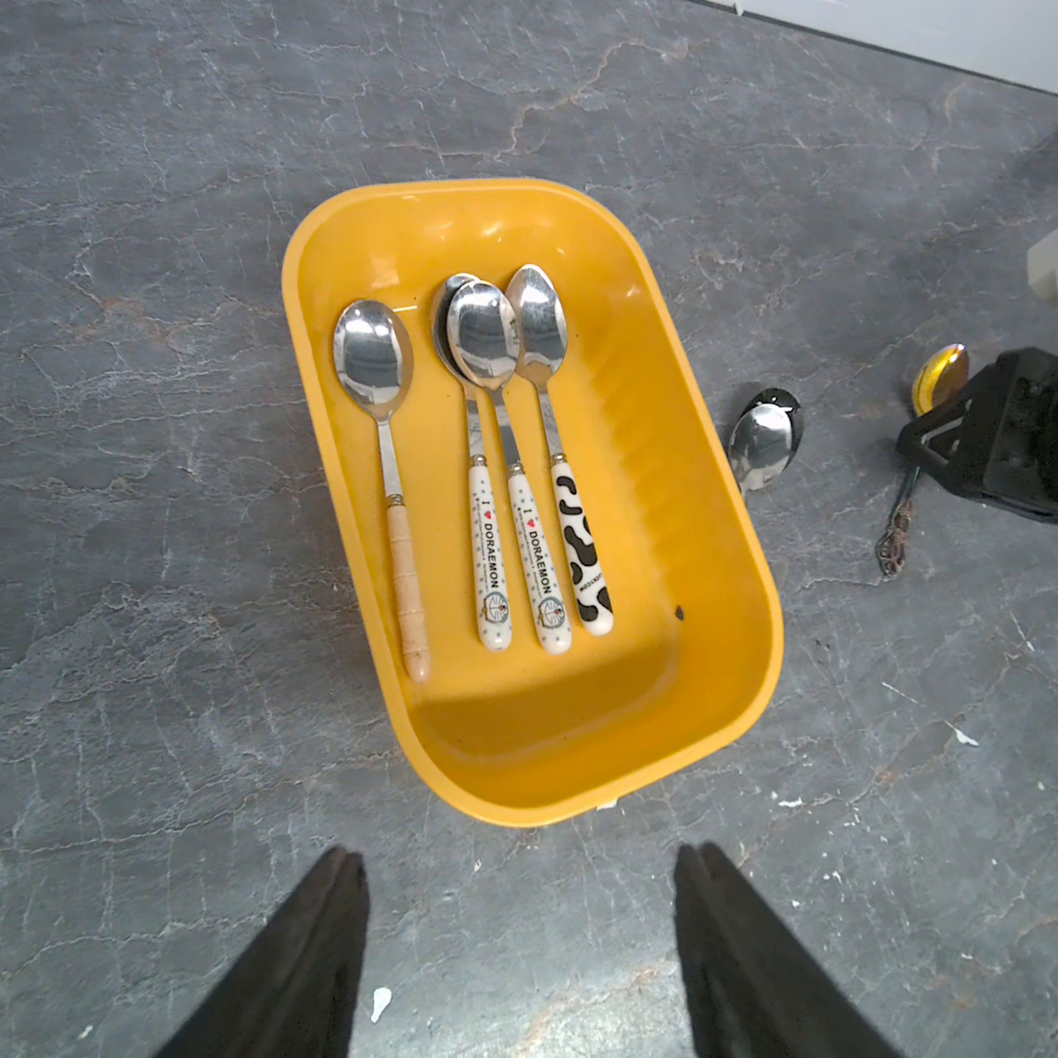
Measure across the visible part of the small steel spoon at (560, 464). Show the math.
Real size ≈ 17.6 cm
Opposite edges: (529, 264), (587, 628)
Size in the image = sqrt((587 - 529)^2 + (628 - 264)^2) = 369 px
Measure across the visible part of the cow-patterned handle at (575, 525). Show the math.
Real size ≈ 8.5 cm
Opposite edges: (560, 458), (601, 635)
Size in the image = sqrt((601 - 560)^2 + (635 - 458)^2) = 182 px
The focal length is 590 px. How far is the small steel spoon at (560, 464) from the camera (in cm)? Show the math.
Distance from the camera = focal length * real size / size in the image = 590 * 17.6 / 369 = 28.1 cm
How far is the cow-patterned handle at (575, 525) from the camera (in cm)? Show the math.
Distance from the camera = focal length * real size / size in the image = 590 * 8.5 / 182 = 27.6 cm
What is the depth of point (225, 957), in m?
0.219
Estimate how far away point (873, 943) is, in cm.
28.9
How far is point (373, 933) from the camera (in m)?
0.234
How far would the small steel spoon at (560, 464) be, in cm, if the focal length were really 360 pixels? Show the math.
Distance from the camera = focal length * real size / size in the image = 360 * 17.6 / 369 = 17.2 cm
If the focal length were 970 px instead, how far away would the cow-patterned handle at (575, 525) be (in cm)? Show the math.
Distance from the camera = focal length * real size / size in the image = 970 * 8.5 / 182 = 45.3 cm
